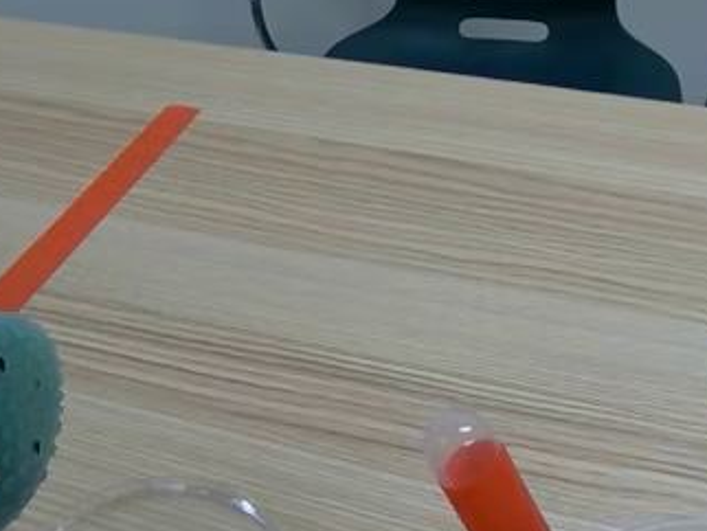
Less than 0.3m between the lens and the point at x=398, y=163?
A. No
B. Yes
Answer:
A.
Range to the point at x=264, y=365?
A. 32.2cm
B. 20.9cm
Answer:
A.
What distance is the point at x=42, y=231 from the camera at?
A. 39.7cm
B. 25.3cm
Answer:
A.
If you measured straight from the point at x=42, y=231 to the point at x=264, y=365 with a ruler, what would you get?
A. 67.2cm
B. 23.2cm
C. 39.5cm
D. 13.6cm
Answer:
D.
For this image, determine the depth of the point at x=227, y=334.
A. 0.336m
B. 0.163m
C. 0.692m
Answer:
A.
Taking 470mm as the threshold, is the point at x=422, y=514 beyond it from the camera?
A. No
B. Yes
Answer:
A.
